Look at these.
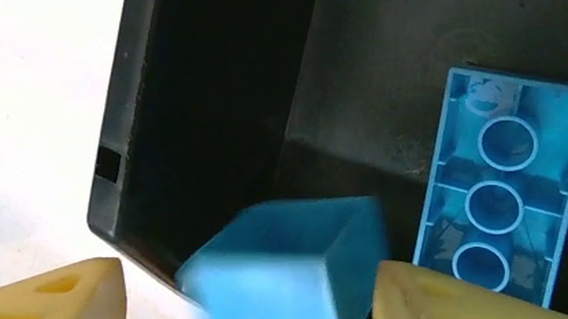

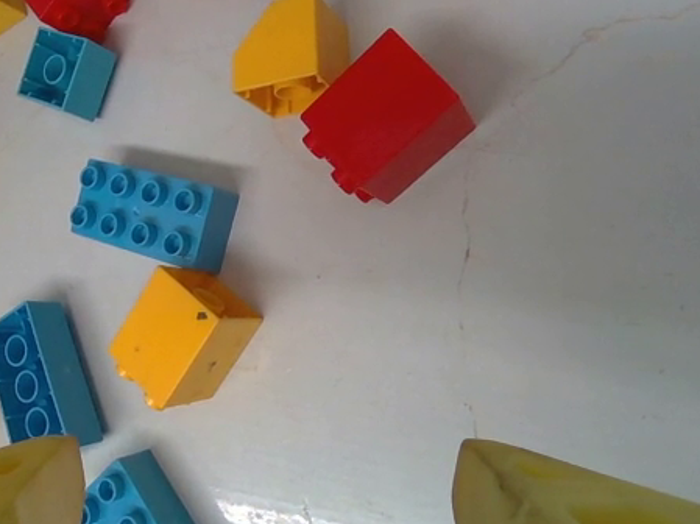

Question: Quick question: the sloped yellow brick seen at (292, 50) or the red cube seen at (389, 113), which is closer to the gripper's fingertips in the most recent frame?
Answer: red cube

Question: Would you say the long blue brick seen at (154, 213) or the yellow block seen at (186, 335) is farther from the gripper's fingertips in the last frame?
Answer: long blue brick

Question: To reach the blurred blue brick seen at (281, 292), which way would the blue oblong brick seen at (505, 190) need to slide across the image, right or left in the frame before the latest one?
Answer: left

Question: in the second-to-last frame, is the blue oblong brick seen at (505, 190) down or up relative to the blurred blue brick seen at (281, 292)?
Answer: up

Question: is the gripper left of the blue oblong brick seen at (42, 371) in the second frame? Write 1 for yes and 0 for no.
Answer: 0

